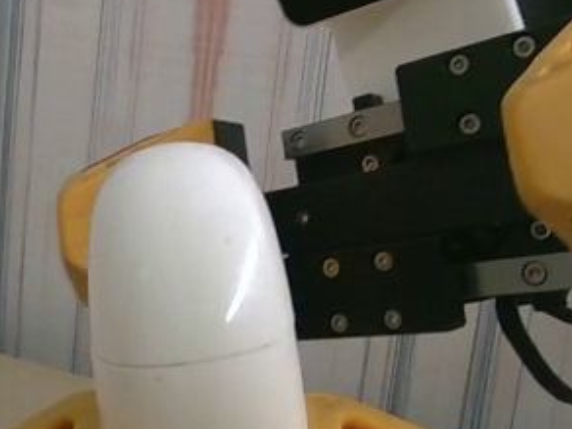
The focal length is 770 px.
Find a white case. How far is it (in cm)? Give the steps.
Position in the image: (192, 355)
Opposite edges: (95, 378), (297, 349)
Size in pixels = sqrt((297 - 95)^2 + (378 - 349)^2) = 204 px
True size: about 1.9 cm
Distance from the camera = focal length * true size / size in pixels = 770 * 1.9 / 204 = 7.2 cm
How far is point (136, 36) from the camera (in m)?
0.787
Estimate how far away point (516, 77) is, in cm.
17.8
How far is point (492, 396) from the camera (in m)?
0.699
